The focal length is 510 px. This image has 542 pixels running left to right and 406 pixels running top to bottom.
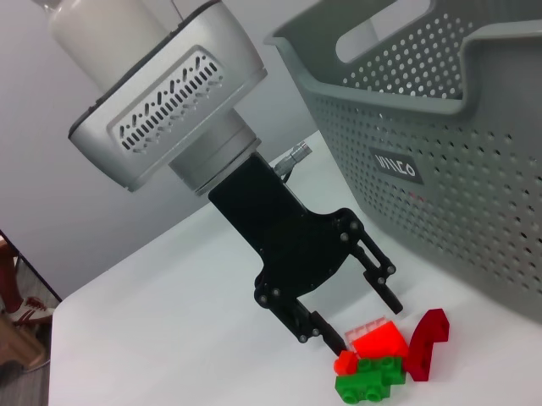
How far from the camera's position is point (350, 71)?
49.8 centimetres

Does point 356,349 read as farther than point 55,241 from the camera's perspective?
No

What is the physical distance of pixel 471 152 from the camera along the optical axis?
0.264 meters

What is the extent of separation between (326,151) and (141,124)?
442 mm

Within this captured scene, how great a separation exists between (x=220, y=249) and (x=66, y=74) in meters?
0.346

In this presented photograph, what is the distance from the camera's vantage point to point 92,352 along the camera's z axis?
553mm

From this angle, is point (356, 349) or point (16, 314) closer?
point (356, 349)

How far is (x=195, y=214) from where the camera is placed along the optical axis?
2.406ft

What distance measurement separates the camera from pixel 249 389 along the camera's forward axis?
1.296 ft

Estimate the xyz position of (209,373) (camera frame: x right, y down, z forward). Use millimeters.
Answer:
(-56, 141, 432)

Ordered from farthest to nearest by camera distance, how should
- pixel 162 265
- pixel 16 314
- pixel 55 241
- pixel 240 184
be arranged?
1. pixel 16 314
2. pixel 55 241
3. pixel 162 265
4. pixel 240 184

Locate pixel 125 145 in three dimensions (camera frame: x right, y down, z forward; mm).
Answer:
(-79, -31, 270)

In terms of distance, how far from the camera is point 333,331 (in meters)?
0.372

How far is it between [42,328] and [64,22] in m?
2.426

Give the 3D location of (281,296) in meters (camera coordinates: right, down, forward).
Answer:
(0.004, 0.062, 0.349)

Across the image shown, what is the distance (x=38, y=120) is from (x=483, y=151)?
0.656m

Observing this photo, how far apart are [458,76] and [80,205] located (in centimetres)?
57.0

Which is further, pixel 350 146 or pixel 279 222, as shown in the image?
pixel 350 146

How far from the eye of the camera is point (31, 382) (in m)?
2.118

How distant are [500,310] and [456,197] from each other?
9.4 cm

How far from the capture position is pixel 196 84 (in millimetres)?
265

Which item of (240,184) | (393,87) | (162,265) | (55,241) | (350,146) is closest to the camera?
(240,184)

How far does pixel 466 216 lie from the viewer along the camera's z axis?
0.310 metres
